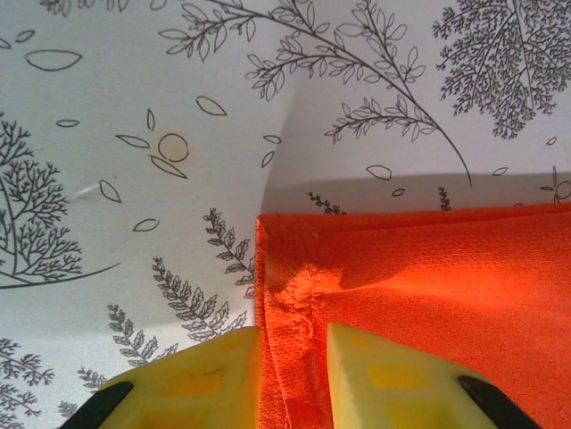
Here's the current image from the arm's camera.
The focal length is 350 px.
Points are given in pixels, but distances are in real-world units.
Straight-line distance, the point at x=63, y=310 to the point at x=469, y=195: 0.126 m.
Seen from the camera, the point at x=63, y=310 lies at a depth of 0.092 m.
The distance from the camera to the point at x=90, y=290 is 0.093 m.
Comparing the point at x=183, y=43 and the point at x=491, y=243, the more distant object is the point at x=491, y=243.
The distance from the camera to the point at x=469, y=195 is 0.113 m.
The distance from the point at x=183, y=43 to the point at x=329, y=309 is 0.083 m.
